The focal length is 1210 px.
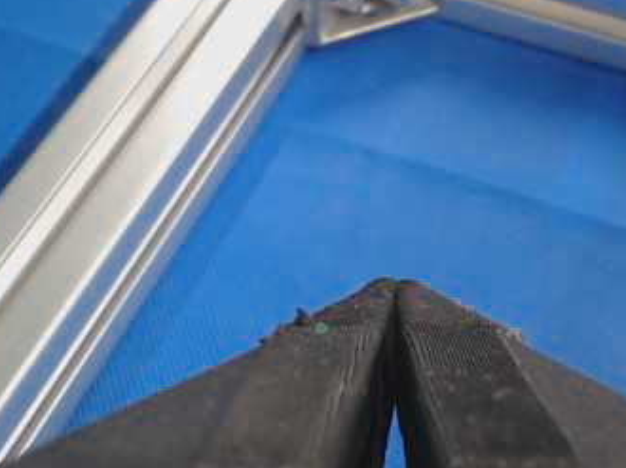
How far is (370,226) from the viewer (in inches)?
11.18

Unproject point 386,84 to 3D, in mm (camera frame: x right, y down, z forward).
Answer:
(19, -39, 315)

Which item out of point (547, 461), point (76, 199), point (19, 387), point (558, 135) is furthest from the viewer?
point (558, 135)

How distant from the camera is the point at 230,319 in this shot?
0.266 m

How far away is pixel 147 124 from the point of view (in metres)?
0.281

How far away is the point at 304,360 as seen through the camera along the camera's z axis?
10.6 centimetres

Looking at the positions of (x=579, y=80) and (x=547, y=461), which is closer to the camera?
(x=547, y=461)

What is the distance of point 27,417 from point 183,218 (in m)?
0.061

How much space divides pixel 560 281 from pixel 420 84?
71 millimetres

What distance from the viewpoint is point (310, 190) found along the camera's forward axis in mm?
291

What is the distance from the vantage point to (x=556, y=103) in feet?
1.019

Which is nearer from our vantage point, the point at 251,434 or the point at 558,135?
the point at 251,434

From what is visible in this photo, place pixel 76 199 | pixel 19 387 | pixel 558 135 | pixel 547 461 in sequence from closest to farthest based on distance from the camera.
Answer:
pixel 547 461 → pixel 19 387 → pixel 76 199 → pixel 558 135

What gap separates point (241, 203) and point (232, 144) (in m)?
0.015

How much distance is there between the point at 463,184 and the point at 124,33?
0.103m

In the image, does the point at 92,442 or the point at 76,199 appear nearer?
the point at 92,442

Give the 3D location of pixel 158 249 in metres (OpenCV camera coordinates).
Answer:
(-0.034, 0.003, 0.270)

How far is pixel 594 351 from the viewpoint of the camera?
261mm

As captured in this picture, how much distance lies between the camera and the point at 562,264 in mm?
277

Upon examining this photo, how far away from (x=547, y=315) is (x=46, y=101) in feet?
0.450

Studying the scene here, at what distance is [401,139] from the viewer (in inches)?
11.89

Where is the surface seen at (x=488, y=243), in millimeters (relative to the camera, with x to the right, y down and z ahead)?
(41, 2, 280)

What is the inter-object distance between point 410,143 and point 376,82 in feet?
0.075
